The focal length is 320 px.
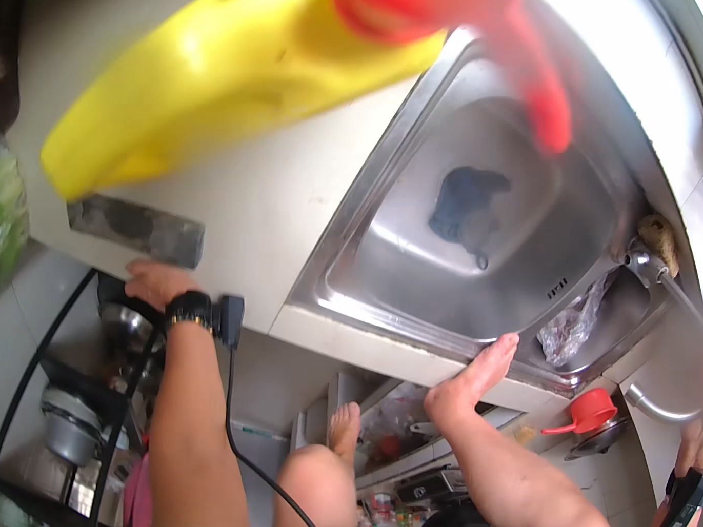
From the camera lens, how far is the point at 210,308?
1.200 feet

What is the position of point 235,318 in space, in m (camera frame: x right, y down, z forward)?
(-0.149, 0.069, 0.380)

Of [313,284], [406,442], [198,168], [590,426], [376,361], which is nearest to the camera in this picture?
[198,168]

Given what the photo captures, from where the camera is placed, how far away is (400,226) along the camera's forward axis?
23.12 inches

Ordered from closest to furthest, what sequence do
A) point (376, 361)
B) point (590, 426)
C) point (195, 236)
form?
point (195, 236) < point (376, 361) < point (590, 426)

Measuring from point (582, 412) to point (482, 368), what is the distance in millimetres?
430

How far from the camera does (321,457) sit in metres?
0.359

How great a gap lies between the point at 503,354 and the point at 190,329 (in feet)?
1.600

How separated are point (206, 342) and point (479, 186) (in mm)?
500

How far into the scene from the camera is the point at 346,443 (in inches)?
26.33

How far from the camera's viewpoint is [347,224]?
0.352m

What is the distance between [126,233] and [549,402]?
0.911 m

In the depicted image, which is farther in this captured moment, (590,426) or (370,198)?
(590,426)

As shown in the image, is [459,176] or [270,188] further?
[459,176]

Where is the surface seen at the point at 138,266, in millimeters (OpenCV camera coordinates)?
(-281, -2, 348)

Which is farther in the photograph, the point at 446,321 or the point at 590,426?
the point at 590,426

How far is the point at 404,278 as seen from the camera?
1.765 feet

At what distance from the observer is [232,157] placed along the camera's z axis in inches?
11.18

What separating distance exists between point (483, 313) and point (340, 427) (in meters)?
0.452

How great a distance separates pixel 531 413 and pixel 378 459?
1.071 meters

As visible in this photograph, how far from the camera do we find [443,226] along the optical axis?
567 millimetres

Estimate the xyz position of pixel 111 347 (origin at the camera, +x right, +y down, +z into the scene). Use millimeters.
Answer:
(-1032, 334, 1032)

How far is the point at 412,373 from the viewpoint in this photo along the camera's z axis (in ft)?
1.684
